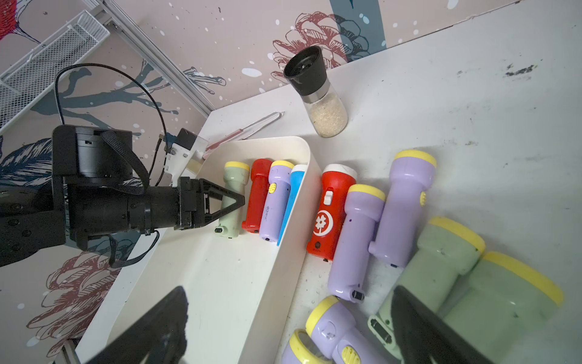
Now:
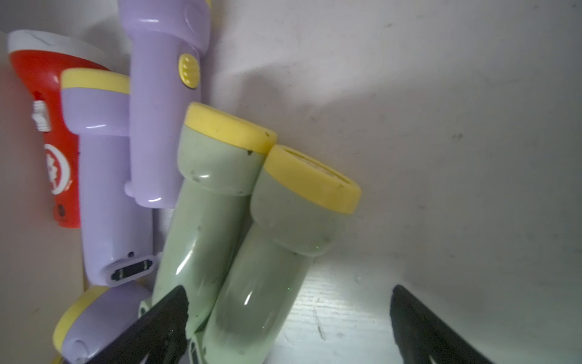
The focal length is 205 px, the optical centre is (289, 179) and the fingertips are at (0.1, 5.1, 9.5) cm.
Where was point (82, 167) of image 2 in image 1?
[345, 227]
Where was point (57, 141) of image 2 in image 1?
[330, 210]
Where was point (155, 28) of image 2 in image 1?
[413, 179]
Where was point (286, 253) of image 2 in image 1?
[507, 313]
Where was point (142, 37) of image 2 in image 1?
[404, 180]
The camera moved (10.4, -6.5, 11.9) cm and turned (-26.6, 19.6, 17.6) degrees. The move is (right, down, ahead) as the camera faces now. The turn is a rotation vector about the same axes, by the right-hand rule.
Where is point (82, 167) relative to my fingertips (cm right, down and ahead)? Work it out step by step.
Match in image 1: (345, 227)
Lens distortion: small
With the camera's turn undone = (345, 227) rotated by (26.6, -19.6, -17.6) degrees = (270, 123)
Disparity in x = 270 - 82 = 188 px
Pixels from centre = 270 - 289 = -19 px
Depth = (focal length * move right - pixels from centre * move ahead) / disparity = (205 * 10.4 - (-19) * 11.9) / 188 = (2132 - (-226.1)) / 188 = 2358.1 / 188 = 12.5 cm
Right of the camera = (x - centre x) * depth / focal length = (82 - 289) * 12.5 / 205 = -12.6 cm
Down from the camera = (y - centre y) * depth / focal length = (167 - 179) * 12.5 / 205 = -0.7 cm
Offset = (right, down, depth) - fingertips = (-12.6, -0.7, 12.5) - (0.1, 5.1, 9.5) = (-12.7, -5.8, 3.0) cm
Between the fingers? no
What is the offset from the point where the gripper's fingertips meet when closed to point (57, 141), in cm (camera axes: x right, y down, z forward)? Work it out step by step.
Match in image 1: (330, 210)
Lens distortion: small
With the camera's turn undone = (330, 210) rotated by (26.6, -19.6, -17.6) degrees = (252, 110)
Disparity in x = 252 - 57 = 195 px
Pixels from centre = 252 - 289 = -37 px
Depth = (focal length * move right - pixels from centre * move ahead) / disparity = (205 * 10.4 - (-37) * 11.9) / 195 = (2132 - (-440.3)) / 195 = 2572.3 / 195 = 13.2 cm
Right of the camera ~ -15.1 cm
Down from the camera ~ -2.3 cm
Offset = (right, down, depth) - fingertips = (-15.1, -2.3, 13.2) - (0.1, 5.1, 9.5) = (-15.2, -7.4, 3.7) cm
Between the fingers? no
